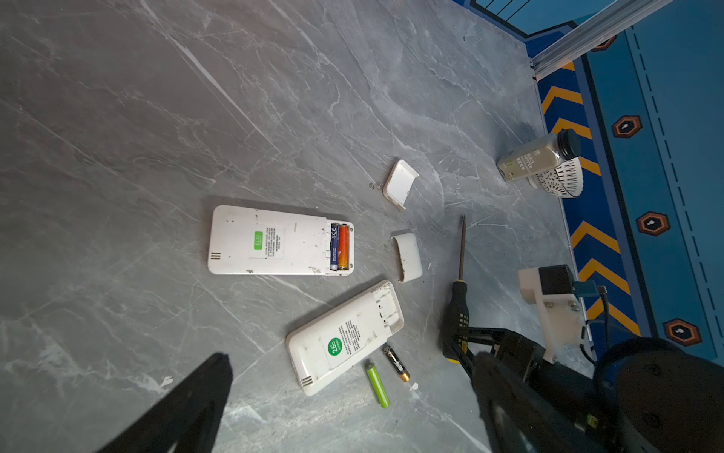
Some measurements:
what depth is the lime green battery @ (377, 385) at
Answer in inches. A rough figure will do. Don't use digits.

eleven inches

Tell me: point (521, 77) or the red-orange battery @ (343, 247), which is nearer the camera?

the red-orange battery @ (343, 247)

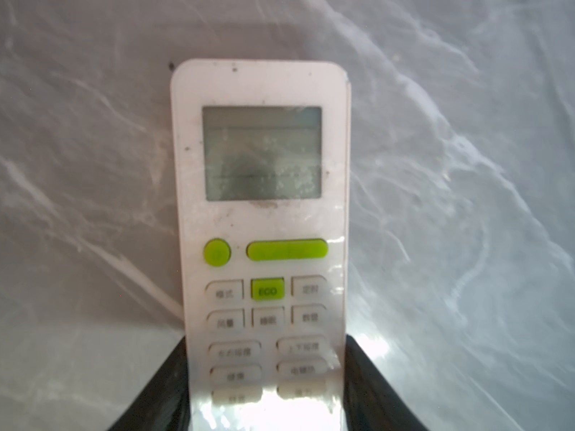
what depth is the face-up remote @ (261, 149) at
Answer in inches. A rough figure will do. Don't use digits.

three inches

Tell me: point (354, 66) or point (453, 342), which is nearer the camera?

point (354, 66)

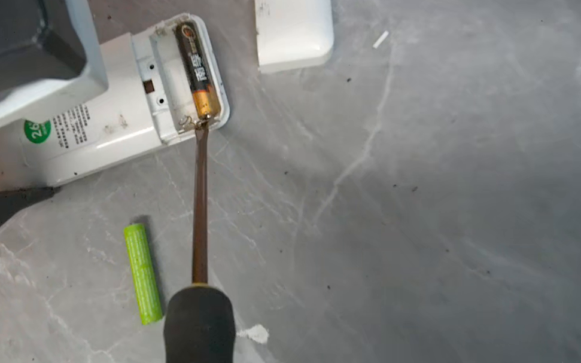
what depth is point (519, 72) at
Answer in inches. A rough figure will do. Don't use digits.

eight inches

